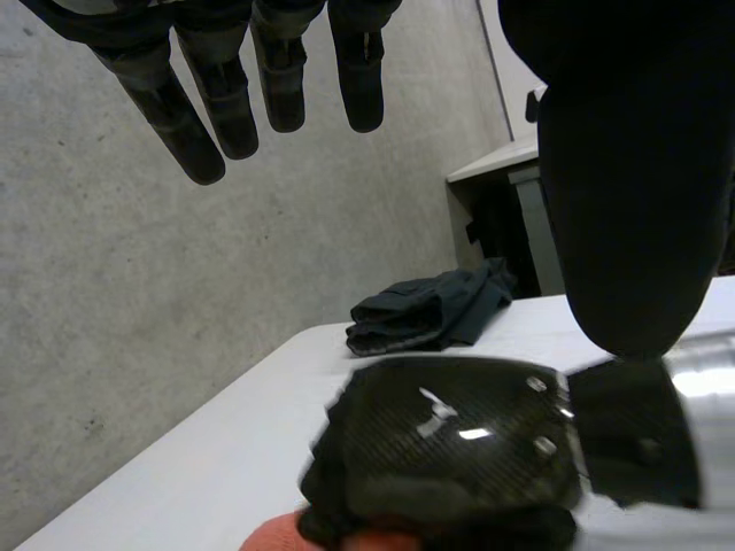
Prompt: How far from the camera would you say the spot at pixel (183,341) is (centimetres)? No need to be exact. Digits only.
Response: 73

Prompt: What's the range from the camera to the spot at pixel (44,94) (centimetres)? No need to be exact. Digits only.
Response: 60

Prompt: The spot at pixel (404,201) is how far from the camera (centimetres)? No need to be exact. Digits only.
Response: 140

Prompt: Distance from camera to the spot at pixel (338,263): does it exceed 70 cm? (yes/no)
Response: yes

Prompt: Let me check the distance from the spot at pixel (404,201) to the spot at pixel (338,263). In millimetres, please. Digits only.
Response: 415

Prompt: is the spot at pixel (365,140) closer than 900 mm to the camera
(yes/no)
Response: no

